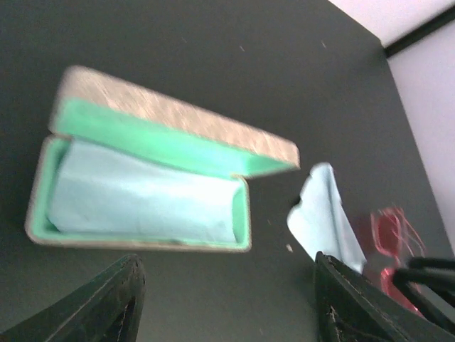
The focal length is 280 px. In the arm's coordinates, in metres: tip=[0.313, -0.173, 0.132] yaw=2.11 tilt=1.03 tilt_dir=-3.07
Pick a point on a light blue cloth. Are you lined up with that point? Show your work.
Light blue cloth: pixel (109, 192)
Where the gripper would land if it went straight down: (119, 282)
Gap right in the image: about -0.017 m
Gap up in the image: about 0.061 m
Image right, in the arm's axes = (cos(yaw), sin(yaw)) = (cos(2.11), sin(2.11)) = (-0.513, 0.858)
Image up, in the arm's axes = (-sin(yaw), cos(yaw)) = (-0.858, -0.513)
Move = gap right * image right + gap up * image up = -0.017 * (-0.513, 0.858) + 0.061 * (-0.858, -0.513) = (-0.044, -0.046) m
Target = tip + move = (0.313, -0.173) + (-0.044, -0.046) = (0.269, -0.219) m
Distance to move = sqrt((-0.044)^2 + (-0.046)^2) = 0.064 m
Lined up (within 0.02 m)? 0.064 >= 0.02, so no
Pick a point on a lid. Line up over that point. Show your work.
Lid: pixel (102, 108)
Where the gripper would land if it went straight down: (119, 282)
Gap right in the image: about -0.045 m
Gap up in the image: about 0.071 m
Image right, in the arm's axes = (cos(yaw), sin(yaw)) = (cos(2.11), sin(2.11)) = (-0.513, 0.858)
Image up, in the arm's axes = (-sin(yaw), cos(yaw)) = (-0.858, -0.513)
Move = gap right * image right + gap up * image up = -0.045 * (-0.513, 0.858) + 0.071 * (-0.858, -0.513) = (-0.038, -0.075) m
Target = tip + move = (0.313, -0.173) + (-0.038, -0.075) = (0.275, -0.248) m
Distance to move = sqrt((-0.038)^2 + (-0.075)^2) = 0.084 m
Lined up before moving (within 0.02 m)? 0.084 >= 0.02, so no
